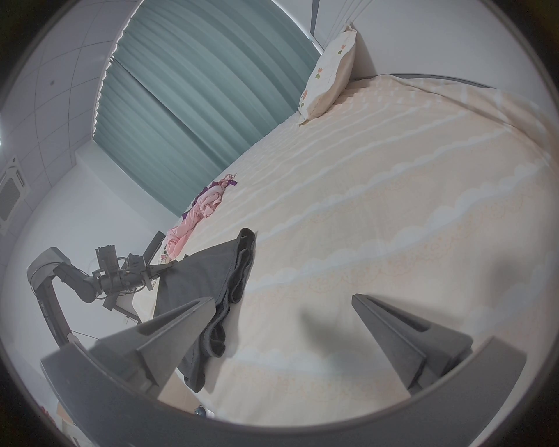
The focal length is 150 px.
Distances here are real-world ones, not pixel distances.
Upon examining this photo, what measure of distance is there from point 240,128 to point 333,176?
1642mm

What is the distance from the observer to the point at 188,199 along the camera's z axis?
7.444ft

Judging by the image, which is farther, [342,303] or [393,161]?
[393,161]

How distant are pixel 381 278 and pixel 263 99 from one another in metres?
1.688

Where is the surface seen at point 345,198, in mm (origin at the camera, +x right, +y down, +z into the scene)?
(75, -29, 161)

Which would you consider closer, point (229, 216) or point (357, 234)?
point (357, 234)

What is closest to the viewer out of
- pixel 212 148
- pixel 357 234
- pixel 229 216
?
pixel 357 234

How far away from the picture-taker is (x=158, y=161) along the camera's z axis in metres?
1.789

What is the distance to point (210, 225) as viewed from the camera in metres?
0.470

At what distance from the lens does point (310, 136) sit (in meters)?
0.375

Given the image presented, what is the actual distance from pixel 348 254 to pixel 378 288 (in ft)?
0.124

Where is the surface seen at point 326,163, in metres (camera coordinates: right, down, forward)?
(0.079, -0.102, 0.236)

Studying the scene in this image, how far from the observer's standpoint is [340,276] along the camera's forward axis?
112mm

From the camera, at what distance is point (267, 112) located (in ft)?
4.263

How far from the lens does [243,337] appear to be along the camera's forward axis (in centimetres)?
12.9

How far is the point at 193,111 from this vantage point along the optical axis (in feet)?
4.256

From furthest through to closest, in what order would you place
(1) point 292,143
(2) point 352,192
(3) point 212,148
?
(3) point 212,148 > (1) point 292,143 > (2) point 352,192

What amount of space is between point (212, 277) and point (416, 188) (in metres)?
0.276

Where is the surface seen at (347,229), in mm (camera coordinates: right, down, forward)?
(64, 5, 135)

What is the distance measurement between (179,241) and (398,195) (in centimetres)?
70.6

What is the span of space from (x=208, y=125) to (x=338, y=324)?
1.967 meters

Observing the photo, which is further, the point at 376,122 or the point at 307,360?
the point at 376,122

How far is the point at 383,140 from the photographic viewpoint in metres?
0.179
